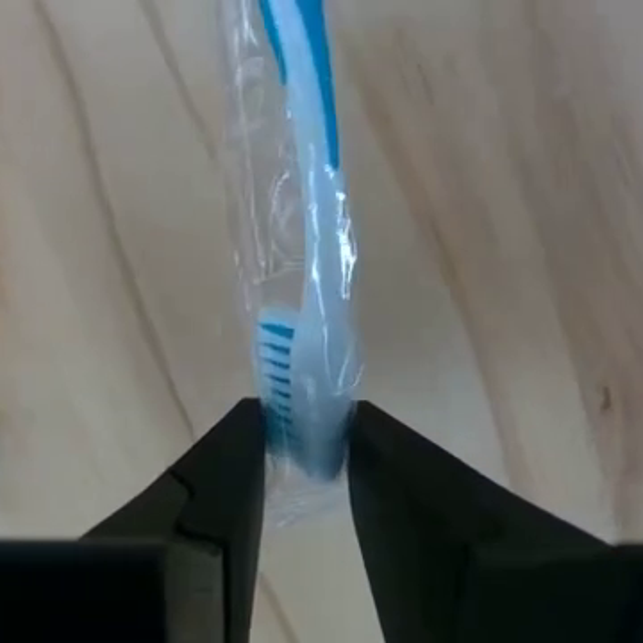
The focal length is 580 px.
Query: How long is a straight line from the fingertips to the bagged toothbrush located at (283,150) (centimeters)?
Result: ~4.9 cm
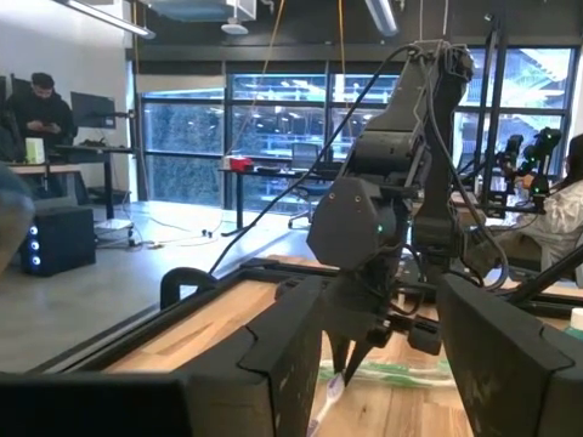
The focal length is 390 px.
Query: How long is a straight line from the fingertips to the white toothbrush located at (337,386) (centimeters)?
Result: ~35.9 cm
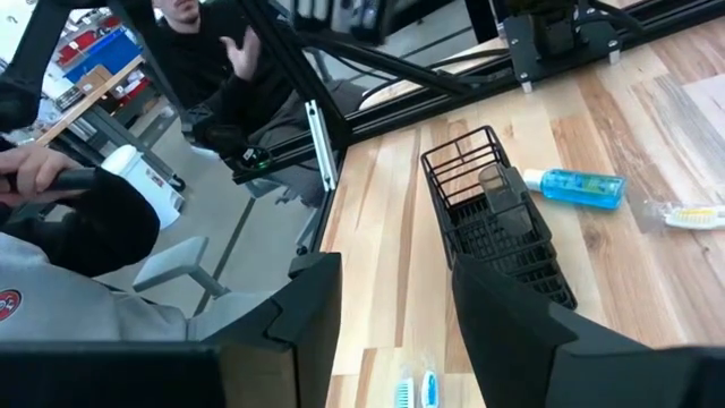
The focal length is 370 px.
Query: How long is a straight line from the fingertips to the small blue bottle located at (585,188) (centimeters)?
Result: ~31.8 cm
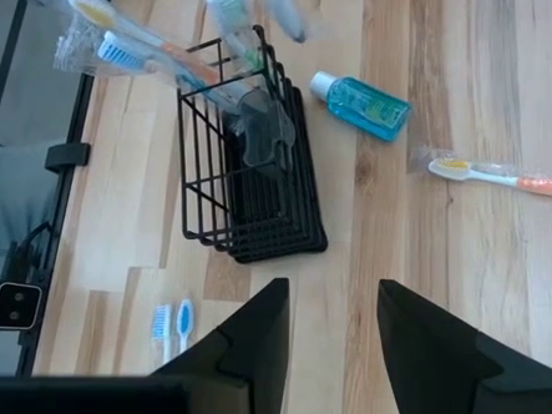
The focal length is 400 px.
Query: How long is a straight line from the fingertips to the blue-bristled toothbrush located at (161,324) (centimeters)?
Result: ~29.2 cm
